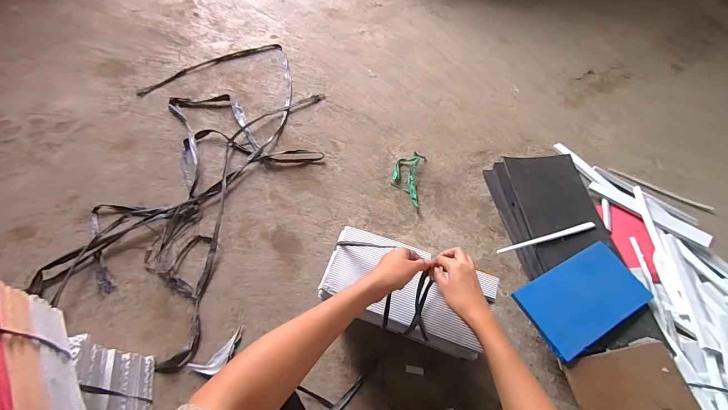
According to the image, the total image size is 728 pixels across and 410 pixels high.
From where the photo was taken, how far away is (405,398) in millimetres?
654

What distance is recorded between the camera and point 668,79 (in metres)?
1.266

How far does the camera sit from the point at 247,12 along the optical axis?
1344 millimetres

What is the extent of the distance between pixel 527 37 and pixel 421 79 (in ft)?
1.755

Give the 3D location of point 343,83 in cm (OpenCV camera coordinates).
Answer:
(-6.7, -40.3, 113.4)

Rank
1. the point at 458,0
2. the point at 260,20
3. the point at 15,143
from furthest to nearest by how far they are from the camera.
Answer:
the point at 458,0 → the point at 260,20 → the point at 15,143

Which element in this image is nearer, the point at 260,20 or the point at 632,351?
the point at 632,351

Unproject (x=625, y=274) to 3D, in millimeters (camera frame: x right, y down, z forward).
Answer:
(580, 154, 744)

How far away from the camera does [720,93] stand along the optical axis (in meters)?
1.209

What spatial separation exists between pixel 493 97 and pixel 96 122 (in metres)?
1.220

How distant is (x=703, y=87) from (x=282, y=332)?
169.8 centimetres

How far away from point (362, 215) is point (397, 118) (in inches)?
14.44

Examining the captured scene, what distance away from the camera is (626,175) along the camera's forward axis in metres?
0.977

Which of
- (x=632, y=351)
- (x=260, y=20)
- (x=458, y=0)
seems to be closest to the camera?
(x=632, y=351)

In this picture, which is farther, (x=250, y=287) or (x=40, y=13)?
(x=40, y=13)

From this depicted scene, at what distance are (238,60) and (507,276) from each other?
108.8 cm

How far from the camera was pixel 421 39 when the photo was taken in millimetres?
1300

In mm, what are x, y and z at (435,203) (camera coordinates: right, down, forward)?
(188, -4, 893)

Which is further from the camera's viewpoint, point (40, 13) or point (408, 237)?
point (40, 13)

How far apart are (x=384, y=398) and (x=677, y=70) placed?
63.80 inches

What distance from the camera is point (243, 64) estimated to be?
1166mm

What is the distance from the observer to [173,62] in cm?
116.6

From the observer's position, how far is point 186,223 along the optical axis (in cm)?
81.5
